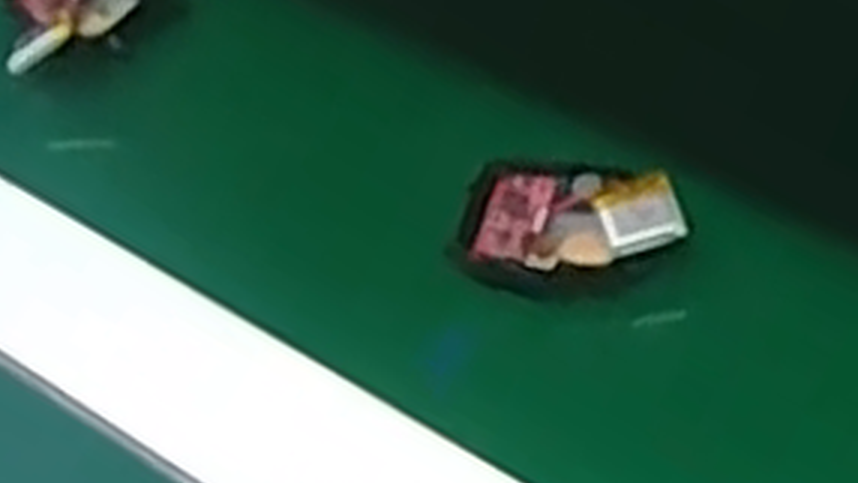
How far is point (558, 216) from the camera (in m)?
0.407
